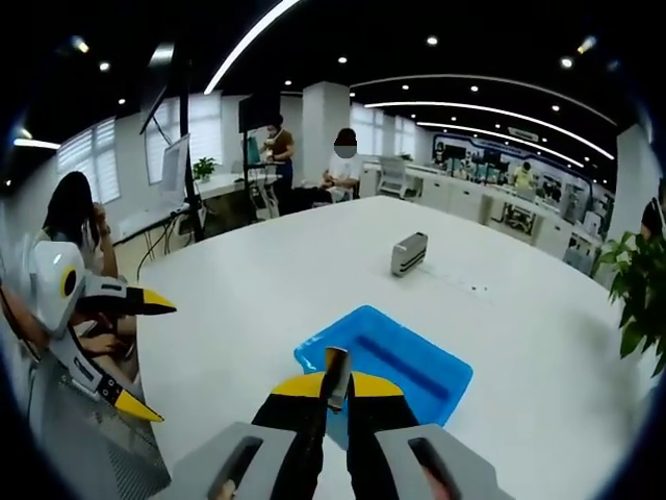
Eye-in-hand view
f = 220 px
please estimate depth for the point at column 395, row 127 -> 496.2 cm
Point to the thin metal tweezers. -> not in frame
Do you have the container in sight? -> yep
What distance is the grey block from the camera at? -> 42.2 cm
